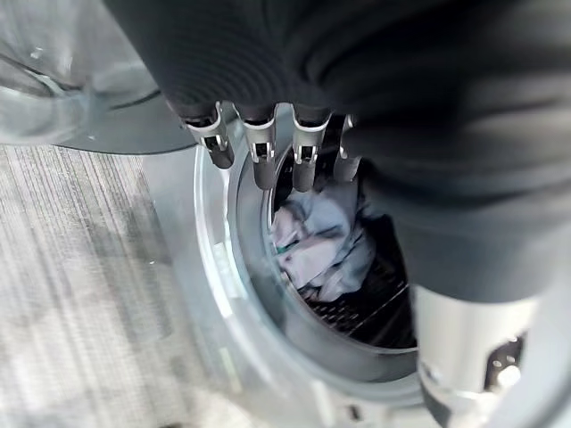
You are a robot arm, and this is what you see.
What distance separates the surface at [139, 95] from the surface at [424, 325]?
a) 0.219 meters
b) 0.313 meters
b)
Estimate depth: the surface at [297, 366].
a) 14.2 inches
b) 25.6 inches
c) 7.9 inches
a)
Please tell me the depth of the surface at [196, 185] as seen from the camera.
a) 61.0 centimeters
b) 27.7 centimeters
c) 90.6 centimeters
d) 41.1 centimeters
d)
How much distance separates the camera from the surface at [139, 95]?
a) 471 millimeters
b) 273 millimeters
b)
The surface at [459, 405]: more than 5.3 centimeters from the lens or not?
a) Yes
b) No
a)
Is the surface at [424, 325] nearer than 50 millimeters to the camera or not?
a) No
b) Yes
a)
